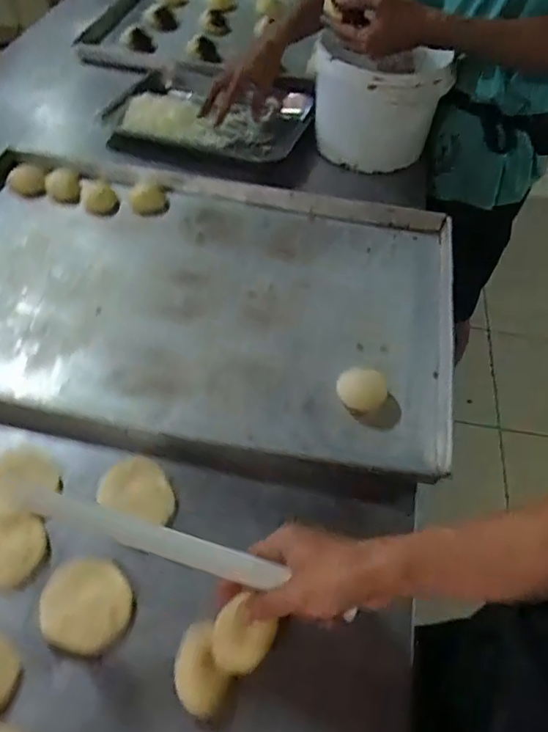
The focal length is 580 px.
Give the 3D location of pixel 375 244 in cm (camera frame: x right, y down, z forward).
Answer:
(14.9, -17.9, 84.9)

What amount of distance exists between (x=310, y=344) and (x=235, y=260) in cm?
17.5

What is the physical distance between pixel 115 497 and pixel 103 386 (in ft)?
0.52

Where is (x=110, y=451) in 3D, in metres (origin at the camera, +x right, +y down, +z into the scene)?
(-0.173, 0.090, 0.608)

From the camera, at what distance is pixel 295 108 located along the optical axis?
1023 millimetres

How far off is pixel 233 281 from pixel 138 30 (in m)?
0.84

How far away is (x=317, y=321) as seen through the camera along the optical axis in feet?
2.40

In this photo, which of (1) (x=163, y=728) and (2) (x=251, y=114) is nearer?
(1) (x=163, y=728)

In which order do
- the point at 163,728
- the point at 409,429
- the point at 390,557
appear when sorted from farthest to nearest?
1. the point at 409,429
2. the point at 163,728
3. the point at 390,557

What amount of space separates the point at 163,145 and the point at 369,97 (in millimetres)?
337

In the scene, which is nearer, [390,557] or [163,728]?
[390,557]

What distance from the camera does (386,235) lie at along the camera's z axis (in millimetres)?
861

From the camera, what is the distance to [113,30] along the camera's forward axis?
52.16 inches

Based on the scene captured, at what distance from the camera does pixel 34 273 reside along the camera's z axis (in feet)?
2.60

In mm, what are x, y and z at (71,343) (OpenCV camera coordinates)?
(-250, -28, 710)

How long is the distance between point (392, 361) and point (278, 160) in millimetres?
408

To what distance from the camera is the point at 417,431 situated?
63.7cm

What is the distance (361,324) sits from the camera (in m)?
0.72

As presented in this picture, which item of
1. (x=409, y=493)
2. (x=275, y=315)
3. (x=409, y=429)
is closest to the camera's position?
(x=409, y=493)

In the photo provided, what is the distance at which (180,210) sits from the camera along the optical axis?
855mm

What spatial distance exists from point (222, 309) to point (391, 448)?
0.936 feet

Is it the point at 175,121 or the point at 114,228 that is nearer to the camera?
the point at 114,228

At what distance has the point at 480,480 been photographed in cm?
158.4
